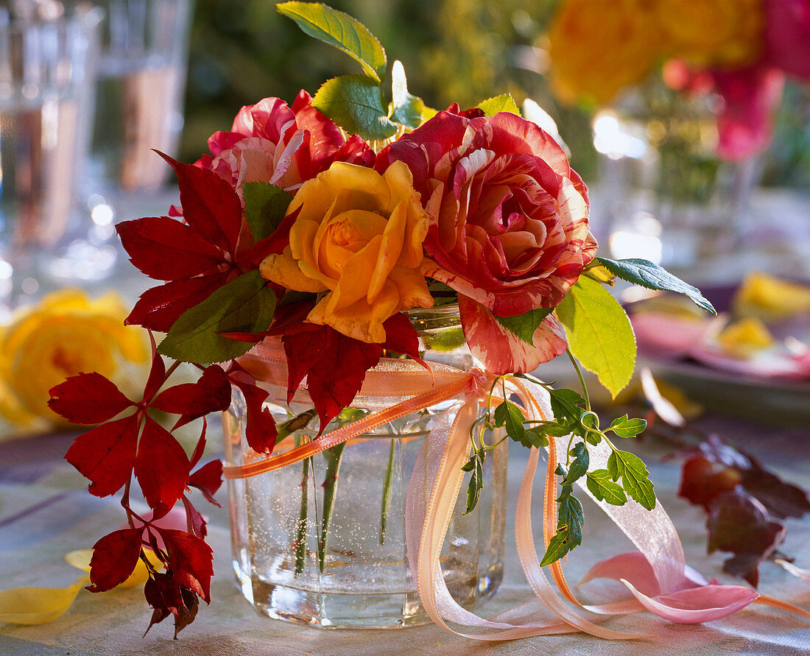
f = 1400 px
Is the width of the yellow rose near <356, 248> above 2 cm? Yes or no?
yes
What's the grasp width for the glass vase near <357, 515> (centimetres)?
10.7 cm
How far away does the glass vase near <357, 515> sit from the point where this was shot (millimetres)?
506 mm
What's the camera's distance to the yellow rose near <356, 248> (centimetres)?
45.7 cm
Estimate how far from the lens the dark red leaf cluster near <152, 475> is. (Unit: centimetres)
47.8 cm
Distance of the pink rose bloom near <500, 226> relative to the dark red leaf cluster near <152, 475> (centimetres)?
14.5 cm
